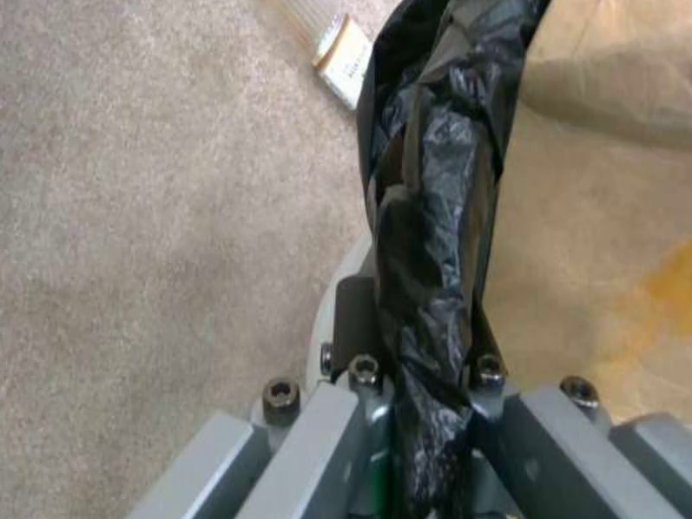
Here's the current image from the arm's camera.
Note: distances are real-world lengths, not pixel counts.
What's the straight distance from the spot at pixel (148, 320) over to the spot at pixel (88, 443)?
7.0cm
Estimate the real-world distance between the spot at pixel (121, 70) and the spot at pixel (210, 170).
8.3cm
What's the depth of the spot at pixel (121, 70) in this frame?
32.4cm
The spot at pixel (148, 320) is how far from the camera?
31.1cm
